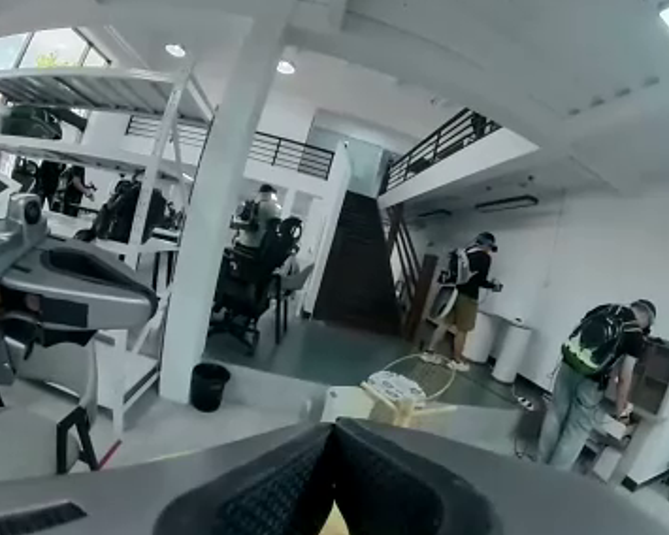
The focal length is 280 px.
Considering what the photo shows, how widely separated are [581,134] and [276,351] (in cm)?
308.3

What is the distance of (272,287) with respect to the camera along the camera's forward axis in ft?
7.766

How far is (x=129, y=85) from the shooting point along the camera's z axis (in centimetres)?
121.7

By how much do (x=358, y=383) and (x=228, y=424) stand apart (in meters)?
1.025

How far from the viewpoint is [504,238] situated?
4.013 m

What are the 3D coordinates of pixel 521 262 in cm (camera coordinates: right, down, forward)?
(261.7, -8.4, 356.3)

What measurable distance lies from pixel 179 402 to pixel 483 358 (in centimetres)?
363.9

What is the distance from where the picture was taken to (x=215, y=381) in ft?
5.563

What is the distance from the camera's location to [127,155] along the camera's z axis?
113.2 cm

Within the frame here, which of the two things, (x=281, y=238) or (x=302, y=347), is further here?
(x=302, y=347)

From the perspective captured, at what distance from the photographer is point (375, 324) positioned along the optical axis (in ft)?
13.301

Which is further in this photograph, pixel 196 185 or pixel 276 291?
pixel 276 291

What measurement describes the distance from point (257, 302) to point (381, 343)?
6.094 feet

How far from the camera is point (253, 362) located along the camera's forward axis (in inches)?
80.12

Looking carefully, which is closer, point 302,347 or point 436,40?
point 436,40

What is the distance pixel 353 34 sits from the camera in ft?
5.304

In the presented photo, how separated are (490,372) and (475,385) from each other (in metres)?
0.698

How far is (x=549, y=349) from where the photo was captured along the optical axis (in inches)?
109.16

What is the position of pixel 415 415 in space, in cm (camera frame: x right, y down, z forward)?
(12.2, 22.4, 39.0)

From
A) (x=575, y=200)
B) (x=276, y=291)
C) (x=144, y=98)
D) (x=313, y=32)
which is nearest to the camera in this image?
(x=144, y=98)

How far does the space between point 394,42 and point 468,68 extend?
0.574 metres

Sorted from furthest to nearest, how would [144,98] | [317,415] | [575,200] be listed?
[575,200], [317,415], [144,98]

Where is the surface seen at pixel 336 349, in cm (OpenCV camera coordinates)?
(1.7, 83.5, 281.9)
